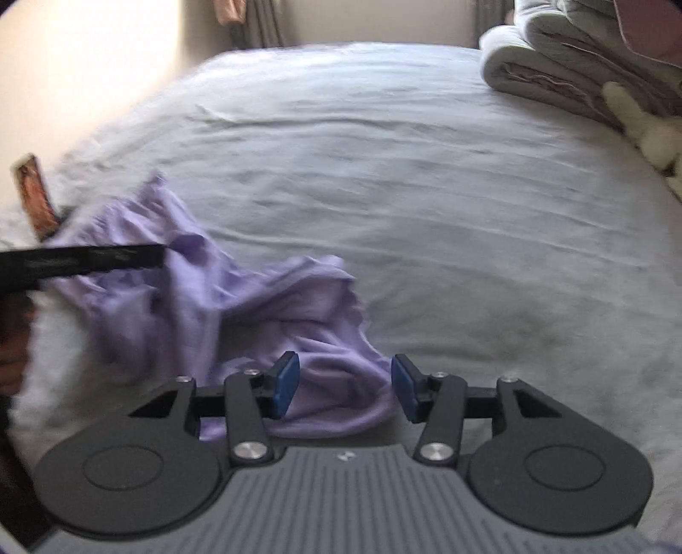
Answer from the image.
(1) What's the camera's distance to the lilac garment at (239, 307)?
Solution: Approx. 182 mm.
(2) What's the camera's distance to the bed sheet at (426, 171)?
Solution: Approx. 339 mm.
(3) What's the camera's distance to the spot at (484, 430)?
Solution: Approx. 149 mm.
